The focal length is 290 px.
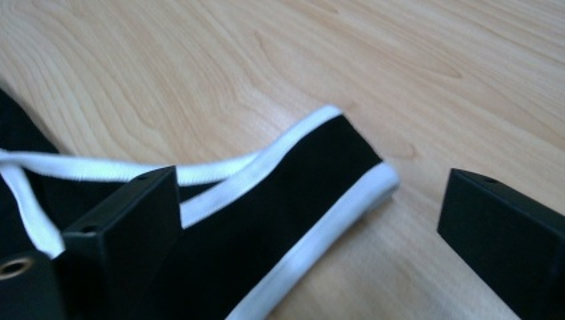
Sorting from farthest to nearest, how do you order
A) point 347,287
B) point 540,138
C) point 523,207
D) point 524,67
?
point 524,67
point 540,138
point 347,287
point 523,207

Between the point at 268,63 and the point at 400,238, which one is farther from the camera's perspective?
the point at 268,63

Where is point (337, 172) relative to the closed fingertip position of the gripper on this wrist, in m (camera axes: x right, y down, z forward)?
(0.013, -0.002, 0.001)

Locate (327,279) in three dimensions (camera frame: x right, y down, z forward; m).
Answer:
(0.018, 0.048, 0.116)

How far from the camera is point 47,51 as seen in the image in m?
0.220

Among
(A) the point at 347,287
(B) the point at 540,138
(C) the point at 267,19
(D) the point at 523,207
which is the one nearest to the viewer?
(D) the point at 523,207

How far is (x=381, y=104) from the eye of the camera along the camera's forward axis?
0.162 meters

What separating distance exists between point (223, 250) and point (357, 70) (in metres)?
0.131

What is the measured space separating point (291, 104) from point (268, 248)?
0.085 meters

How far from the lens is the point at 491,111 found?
153 millimetres

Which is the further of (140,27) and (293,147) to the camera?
(140,27)

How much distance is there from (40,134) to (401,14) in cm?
24.8

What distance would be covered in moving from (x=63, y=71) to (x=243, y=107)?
0.463 feet

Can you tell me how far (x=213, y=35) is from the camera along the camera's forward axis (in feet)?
0.695

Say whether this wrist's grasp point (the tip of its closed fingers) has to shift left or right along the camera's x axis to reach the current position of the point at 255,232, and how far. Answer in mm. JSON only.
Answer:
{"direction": "left", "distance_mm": 20}

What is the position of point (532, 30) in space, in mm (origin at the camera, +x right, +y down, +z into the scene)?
(160, -83, 184)

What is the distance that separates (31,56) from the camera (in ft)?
0.716

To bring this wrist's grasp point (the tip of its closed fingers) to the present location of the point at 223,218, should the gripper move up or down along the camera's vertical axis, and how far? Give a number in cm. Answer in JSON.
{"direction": "down", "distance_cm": 1.9}

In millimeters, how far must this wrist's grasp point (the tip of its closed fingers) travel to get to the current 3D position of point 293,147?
22

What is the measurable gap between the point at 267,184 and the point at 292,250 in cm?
3.2

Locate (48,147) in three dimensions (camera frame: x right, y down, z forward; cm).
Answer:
(-13.3, -0.7, 16.4)

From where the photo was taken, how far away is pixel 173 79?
0.189 metres

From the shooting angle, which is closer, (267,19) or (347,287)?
(347,287)

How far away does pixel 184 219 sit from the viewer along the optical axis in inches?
4.68

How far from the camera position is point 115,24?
0.762 feet

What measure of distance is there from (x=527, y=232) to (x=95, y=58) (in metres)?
0.257

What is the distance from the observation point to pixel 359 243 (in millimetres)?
122
